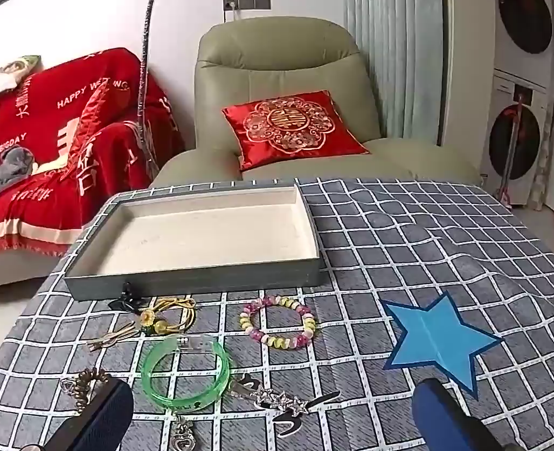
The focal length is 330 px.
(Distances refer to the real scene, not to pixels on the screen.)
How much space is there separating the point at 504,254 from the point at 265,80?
118.1 cm

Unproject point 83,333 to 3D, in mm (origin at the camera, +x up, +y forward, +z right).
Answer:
(-106, 294, -205)

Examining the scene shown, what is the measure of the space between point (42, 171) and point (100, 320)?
4.507 feet

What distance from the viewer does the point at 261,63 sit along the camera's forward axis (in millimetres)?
1313

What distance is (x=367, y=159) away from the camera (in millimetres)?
996

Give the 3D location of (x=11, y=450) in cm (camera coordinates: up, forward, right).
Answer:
(-17.7, 16.5, -23.3)

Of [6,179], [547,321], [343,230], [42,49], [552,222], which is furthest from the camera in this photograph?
[552,222]

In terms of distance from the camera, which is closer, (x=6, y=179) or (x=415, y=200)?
(x=415, y=200)

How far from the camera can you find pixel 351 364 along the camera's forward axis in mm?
253

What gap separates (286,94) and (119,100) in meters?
0.67

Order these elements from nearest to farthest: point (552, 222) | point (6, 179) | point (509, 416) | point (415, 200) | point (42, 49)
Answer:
point (509, 416) → point (415, 200) → point (6, 179) → point (42, 49) → point (552, 222)

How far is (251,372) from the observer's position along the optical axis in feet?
0.83

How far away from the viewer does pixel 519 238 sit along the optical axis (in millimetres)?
438

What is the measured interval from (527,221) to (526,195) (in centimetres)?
23.3

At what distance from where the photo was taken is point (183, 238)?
1.456 feet

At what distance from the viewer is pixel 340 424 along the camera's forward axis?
0.675ft

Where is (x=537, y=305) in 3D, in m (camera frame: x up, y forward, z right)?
(-0.076, 0.292, 0.305)

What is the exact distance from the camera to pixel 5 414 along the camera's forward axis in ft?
0.64

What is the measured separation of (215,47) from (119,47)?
1.922ft

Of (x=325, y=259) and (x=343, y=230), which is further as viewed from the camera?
(x=343, y=230)

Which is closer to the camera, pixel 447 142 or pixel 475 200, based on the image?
pixel 475 200

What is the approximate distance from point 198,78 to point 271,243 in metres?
1.17

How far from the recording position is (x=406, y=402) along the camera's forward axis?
0.22 metres
